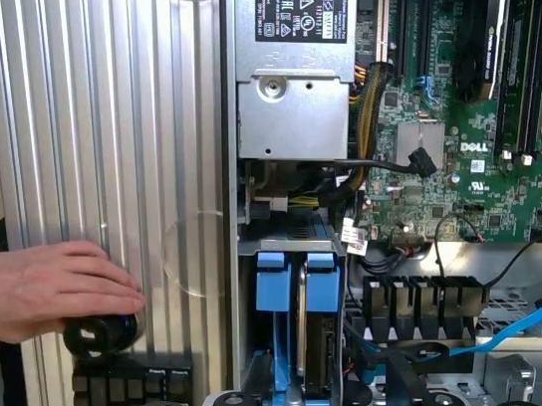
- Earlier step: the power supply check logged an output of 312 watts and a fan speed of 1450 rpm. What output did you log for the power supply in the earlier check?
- The logged power supply output was 312 watts.
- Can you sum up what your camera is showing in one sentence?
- A hand holds a dark object on a ridged metal surface beside an opened Dell computer, with its green circuit board, metal power supply, cables and blue drive holders exposed.
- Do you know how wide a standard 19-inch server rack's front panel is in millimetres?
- A standard 19-inch rack front panel is about 482.6 millimetres wide.
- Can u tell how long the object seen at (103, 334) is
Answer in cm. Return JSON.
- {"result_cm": 7.2}
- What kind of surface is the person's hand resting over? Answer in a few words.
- A ridged, silvery metal surface
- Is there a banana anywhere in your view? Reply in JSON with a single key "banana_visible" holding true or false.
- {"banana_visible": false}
